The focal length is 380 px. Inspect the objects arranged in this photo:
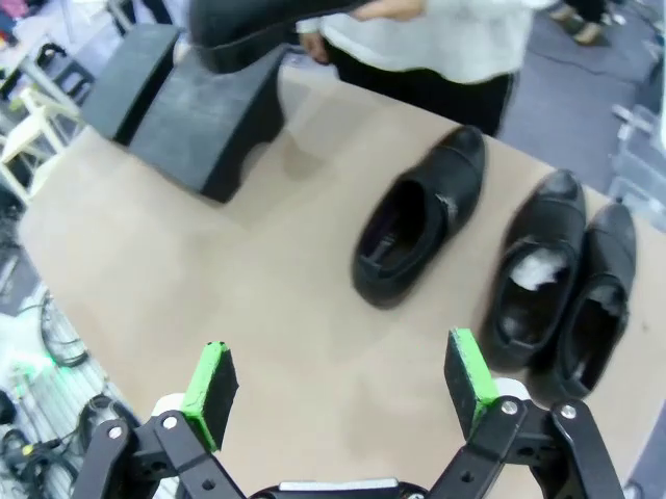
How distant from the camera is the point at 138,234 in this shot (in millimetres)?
557

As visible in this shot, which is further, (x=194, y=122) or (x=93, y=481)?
(x=194, y=122)

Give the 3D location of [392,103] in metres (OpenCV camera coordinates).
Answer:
(0.092, -0.240, 0.538)

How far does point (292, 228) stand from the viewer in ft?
1.627

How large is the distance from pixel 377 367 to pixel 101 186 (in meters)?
0.605

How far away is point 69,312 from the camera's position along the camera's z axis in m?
0.539

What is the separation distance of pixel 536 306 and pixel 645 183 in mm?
1323

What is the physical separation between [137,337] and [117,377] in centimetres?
7.3

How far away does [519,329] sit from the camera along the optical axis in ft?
1.152

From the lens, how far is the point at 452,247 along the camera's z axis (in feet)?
1.443

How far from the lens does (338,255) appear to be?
46.9cm

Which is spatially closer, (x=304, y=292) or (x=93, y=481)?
(x=93, y=481)

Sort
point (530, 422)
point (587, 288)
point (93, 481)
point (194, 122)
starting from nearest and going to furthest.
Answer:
point (93, 481), point (530, 422), point (587, 288), point (194, 122)

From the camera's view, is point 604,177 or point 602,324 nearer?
point 602,324

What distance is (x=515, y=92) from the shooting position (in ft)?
5.032

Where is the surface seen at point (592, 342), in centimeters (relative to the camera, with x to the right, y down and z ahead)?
(26.4, 8.4, 31.2)

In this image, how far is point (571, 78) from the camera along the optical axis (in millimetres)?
1500

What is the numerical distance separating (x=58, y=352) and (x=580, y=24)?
281.7 centimetres

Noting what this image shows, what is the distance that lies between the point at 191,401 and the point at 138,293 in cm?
48.8

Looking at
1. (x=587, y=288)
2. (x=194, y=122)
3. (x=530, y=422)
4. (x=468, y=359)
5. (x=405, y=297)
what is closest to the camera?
(x=530, y=422)

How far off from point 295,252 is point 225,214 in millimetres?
130

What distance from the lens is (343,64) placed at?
2.136 ft

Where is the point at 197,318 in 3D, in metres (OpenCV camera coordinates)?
(-0.181, 0.078, 0.479)
